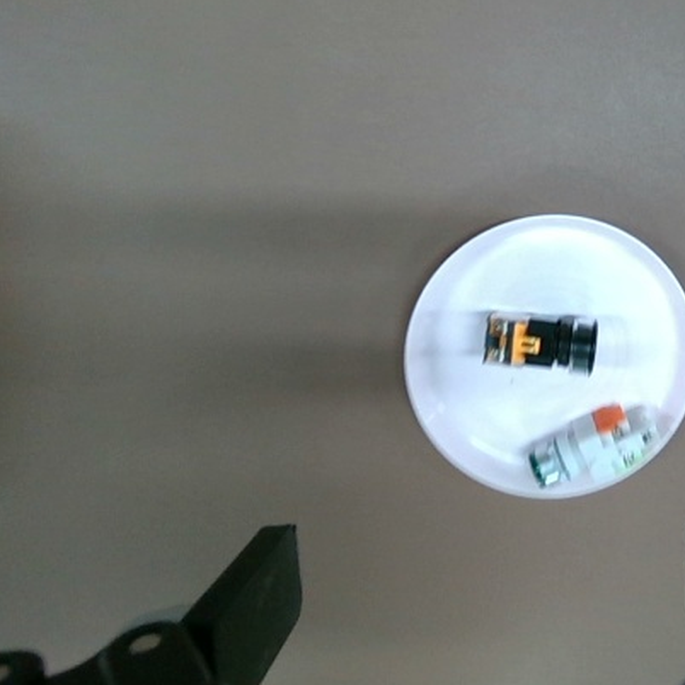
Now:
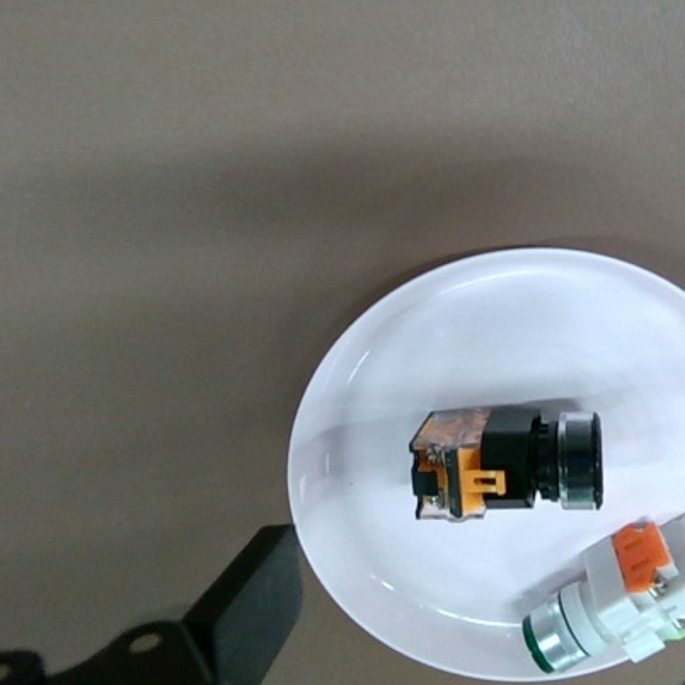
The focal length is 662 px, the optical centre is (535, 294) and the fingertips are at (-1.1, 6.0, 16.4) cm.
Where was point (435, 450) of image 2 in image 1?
[501, 323]
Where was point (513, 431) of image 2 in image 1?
[547, 321]
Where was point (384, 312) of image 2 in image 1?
[480, 242]
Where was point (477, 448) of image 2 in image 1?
[526, 326]
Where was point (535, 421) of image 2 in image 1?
[559, 320]
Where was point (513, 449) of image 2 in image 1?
[547, 328]
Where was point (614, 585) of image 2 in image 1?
[590, 432]
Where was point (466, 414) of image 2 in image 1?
[517, 313]
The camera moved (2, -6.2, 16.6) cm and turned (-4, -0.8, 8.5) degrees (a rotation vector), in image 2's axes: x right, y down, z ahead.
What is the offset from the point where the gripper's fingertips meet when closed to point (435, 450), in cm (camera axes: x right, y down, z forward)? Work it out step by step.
Same point in image 1: (501, 323)
Lens distortion: small
Corrected for the turn = (501, 323) rotated by (4, 0.8, -8.5) degrees = (511, 281)
Disparity in y = 281 - 450 = -169 px
Pixels from centre = 281 - 294 = -13 px
Depth = (focal length · move down - pixels from centre · move ahead) / disparity = (662 · (-6.2) - (-13) · 16.6) / (-169) = (-4104.4 - (-215.8)) / (-169) = -3888.6 / (-169) = 23.0 cm
Right of the camera = (x - centre x) · depth / focal length = (435 - 535) · 23.0 / 662 = -3.5 cm
Down from the camera = (y - centre y) · depth / focal length = (450 - 294) · 23.0 / 662 = 5.4 cm
From the fingertips = (right, down, depth) - fingertips = (-3.5, 5.4, 23.0) - (-1.1, 6.0, 16.4) = (-2.4, -0.6, 6.6) cm
Would the fingertips close on that exact spot? no
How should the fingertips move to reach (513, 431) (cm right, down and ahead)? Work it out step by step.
Same point in image 1: (547, 321)
Lens distortion: small
Corrected for the turn = (547, 321) rotated by (4, 0.8, -8.5) degrees = (557, 272)
Disparity in y = 272 - 431 = -159 px
Pixels from centre = 272 - 294 = -22 px
Depth = (focal length · move down - pixels from centre · move ahead) / disparity = (662 · (-6.2) - (-22) · 16.6) / (-159) = (-4104.4 - (-365.2)) / (-159) = -3739.2 / (-159) = 23.5 cm
Right of the camera = (x - centre x) · depth / focal length = (513 - 535) · 23.5 / 662 = -0.8 cm
Down from the camera = (y - centre y) · depth / focal length = (431 - 294) · 23.5 / 662 = 4.9 cm
From the fingertips = (right, down, depth) - fingertips = (-0.8, 4.9, 23.5) - (-1.1, 6.0, 16.4) = (0.3, -1.1, 7.1) cm
Would the fingertips close on that exact spot? no
